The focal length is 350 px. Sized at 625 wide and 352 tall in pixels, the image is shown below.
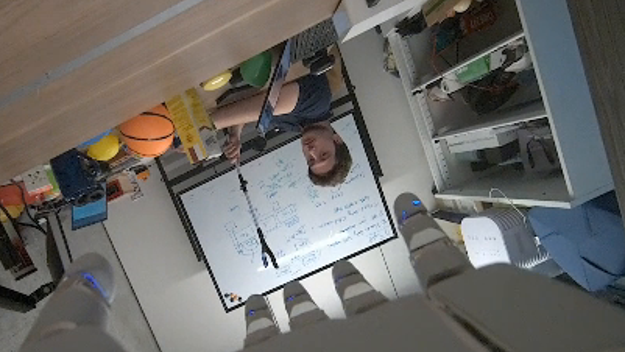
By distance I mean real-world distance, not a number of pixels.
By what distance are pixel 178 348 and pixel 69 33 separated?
2.54 meters

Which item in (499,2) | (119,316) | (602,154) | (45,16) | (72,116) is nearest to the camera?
(45,16)

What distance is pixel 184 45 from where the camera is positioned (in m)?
0.47

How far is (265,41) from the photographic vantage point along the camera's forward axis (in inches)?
24.41

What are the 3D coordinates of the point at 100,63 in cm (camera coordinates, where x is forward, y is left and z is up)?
(38.8, 25.0, 12.4)

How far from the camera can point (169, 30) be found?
1.334ft

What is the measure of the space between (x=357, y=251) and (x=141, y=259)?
5.045 ft

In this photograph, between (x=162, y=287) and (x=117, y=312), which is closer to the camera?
(x=117, y=312)

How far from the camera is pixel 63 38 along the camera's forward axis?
0.31 metres

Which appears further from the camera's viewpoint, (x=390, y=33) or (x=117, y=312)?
(x=390, y=33)

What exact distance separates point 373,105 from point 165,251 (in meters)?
1.74

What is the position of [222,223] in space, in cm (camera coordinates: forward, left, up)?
(212.8, 58.4, -27.7)

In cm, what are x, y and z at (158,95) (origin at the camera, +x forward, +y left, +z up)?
(58.4, 27.0, 12.9)

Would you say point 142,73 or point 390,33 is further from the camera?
point 390,33

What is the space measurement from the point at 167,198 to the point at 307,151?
1280 mm

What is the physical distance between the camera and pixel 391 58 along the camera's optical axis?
2514 mm

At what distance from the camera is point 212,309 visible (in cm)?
238.5

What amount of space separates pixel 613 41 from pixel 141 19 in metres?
1.24

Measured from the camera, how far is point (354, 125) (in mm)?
2279

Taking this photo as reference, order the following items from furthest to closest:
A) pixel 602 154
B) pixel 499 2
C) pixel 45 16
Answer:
1. pixel 499 2
2. pixel 602 154
3. pixel 45 16

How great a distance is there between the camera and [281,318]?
8.163 ft

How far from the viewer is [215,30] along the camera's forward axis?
1.559 ft

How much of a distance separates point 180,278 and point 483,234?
6.267 ft
